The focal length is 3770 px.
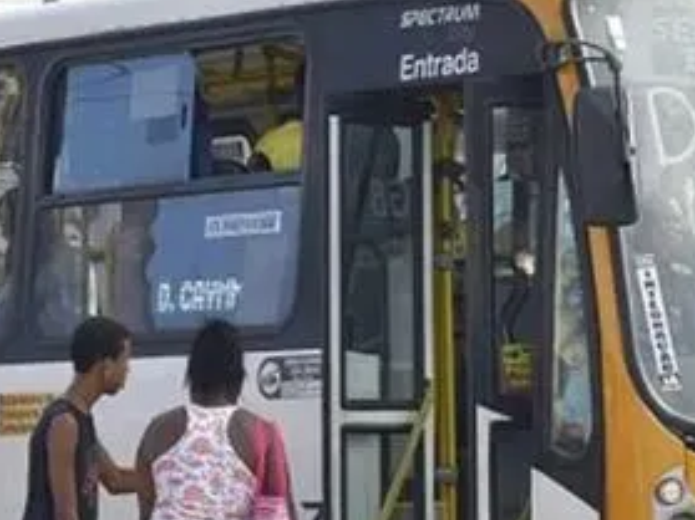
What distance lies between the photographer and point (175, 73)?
43.2 ft

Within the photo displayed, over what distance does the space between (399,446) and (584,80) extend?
141cm

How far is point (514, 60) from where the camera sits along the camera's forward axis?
11.7 m

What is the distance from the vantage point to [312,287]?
1232 centimetres

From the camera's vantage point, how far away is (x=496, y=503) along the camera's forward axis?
38.3 ft

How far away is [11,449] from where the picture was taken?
13641 millimetres

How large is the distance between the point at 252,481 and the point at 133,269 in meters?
2.01

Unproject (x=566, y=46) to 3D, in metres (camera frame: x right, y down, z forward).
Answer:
(0.67, -0.65, 11.48)

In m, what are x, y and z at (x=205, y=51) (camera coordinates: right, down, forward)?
(-0.49, -0.72, 13.04)

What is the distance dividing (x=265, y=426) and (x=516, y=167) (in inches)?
45.1

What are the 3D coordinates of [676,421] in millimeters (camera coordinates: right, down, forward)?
(976, 480, 11185)

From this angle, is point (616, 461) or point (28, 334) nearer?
point (616, 461)

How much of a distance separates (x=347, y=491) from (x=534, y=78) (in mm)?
1497

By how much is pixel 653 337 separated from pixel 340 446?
1309 mm

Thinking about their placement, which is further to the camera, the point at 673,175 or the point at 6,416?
the point at 6,416

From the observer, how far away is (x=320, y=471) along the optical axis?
12.2 metres

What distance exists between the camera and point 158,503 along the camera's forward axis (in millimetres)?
11432

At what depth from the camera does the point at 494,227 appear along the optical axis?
463 inches

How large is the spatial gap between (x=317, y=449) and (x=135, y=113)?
1.73 m

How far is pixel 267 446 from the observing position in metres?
11.4
